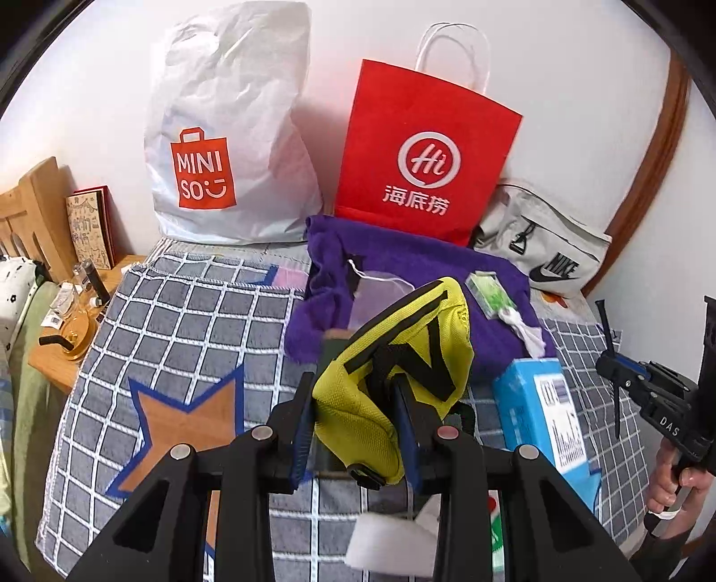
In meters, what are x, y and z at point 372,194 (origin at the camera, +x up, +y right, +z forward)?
(0.166, 0.026, 0.369)

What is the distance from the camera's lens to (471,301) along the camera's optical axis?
0.379 meters

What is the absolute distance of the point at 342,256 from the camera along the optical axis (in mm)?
367

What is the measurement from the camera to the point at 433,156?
31.2 cm

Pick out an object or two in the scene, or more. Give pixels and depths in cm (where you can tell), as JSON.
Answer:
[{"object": "wooden bedside table", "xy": [46, 361]}, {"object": "red paper bag", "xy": [425, 148], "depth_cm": 30.5}, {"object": "white Miniso bag", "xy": [224, 134], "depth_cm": 21.4}, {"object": "checked bedcover", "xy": [179, 314], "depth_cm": 27.3}]

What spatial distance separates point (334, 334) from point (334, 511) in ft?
0.510

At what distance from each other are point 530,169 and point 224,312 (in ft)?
1.931

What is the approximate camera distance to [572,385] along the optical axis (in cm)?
31.0

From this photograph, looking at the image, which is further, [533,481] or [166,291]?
[166,291]

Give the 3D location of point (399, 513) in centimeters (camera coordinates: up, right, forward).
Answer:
(-17.9, 4.0, 19.2)

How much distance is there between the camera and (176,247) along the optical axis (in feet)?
1.085

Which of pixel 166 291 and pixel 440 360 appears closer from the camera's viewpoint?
pixel 440 360

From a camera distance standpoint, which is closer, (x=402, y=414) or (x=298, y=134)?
(x=402, y=414)

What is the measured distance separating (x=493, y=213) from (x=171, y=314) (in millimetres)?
505

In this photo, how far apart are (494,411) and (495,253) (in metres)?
0.282

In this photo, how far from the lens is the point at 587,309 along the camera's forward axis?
484mm

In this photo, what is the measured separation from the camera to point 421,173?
334 mm

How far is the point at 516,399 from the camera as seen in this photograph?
246mm
